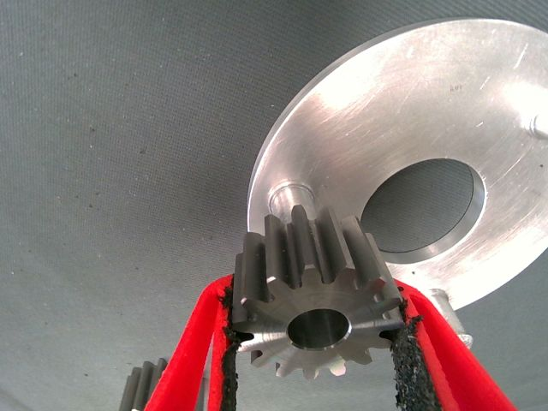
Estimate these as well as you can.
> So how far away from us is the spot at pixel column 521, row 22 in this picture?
About 4.0 inches.
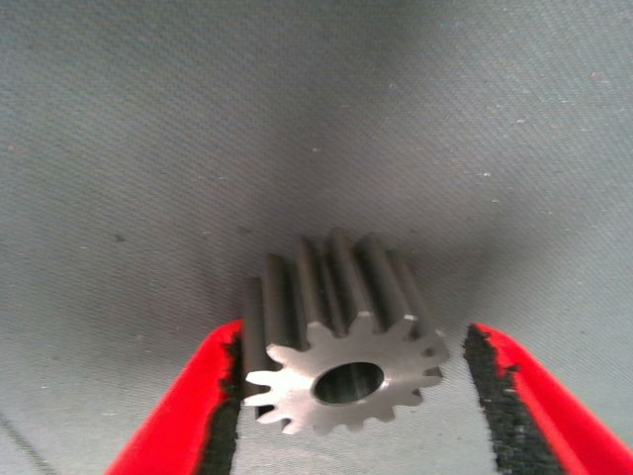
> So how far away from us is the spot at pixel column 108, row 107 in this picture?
About 2.4 inches.
